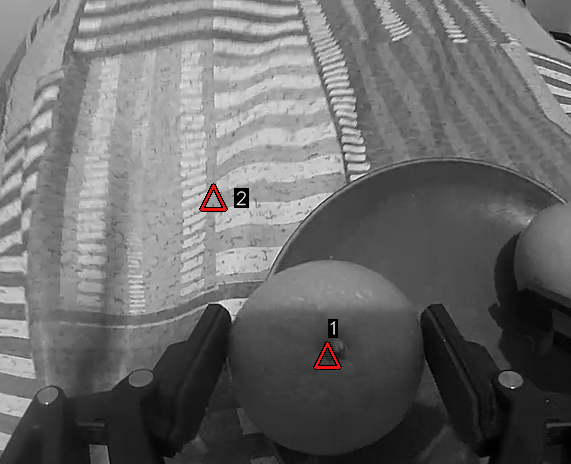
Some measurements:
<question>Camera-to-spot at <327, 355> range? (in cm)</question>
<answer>9.1</answer>
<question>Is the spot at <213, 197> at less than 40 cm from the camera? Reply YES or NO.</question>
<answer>YES</answer>
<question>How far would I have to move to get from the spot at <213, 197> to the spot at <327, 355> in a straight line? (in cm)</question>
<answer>12.1</answer>
